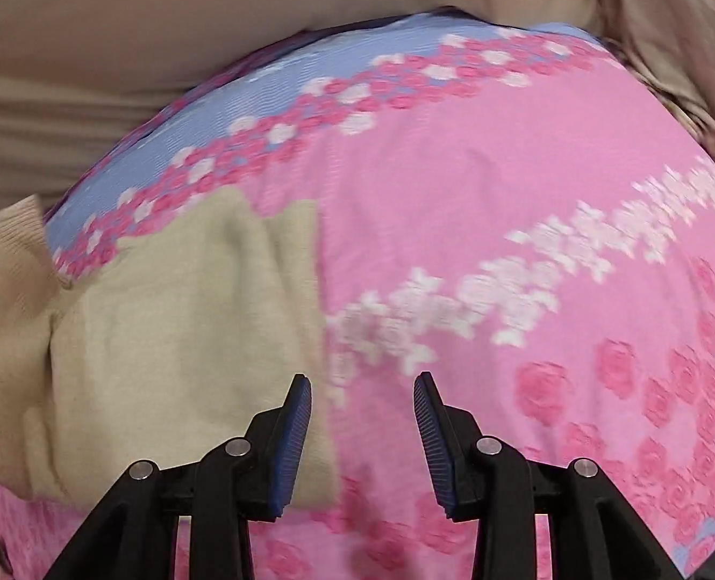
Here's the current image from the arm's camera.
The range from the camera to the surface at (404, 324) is 21cm.
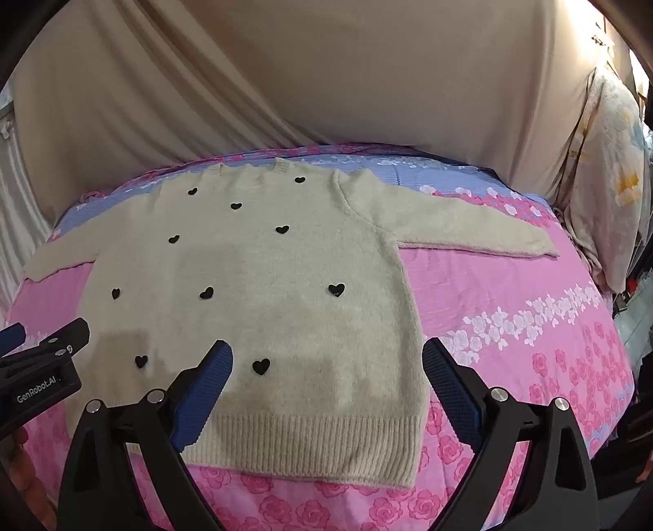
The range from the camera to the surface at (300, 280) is 32cm.
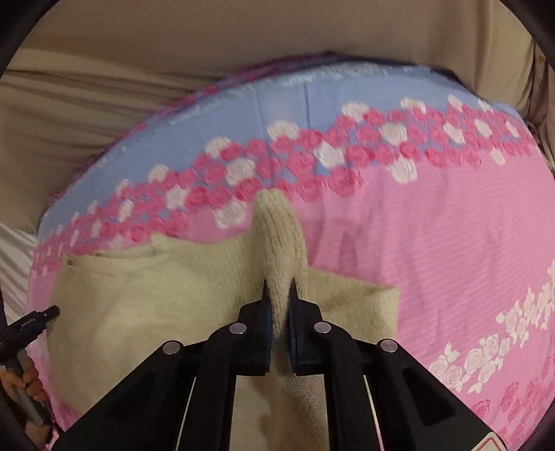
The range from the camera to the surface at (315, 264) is 18cm.
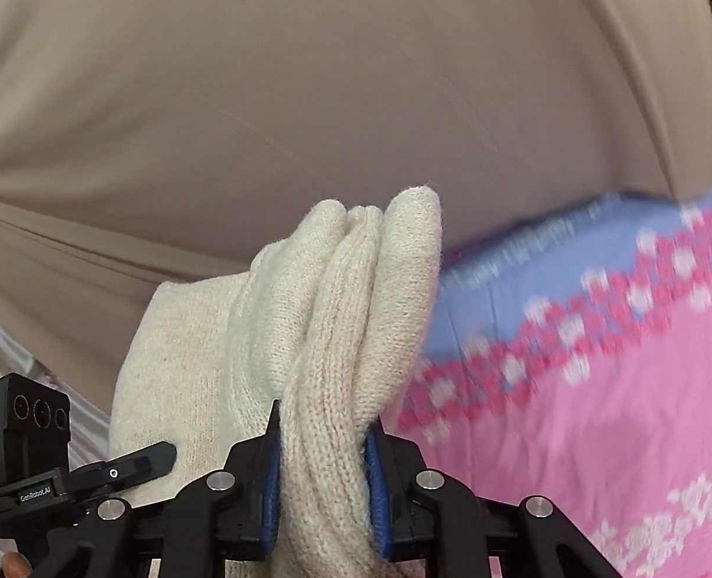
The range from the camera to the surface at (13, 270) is 55cm.
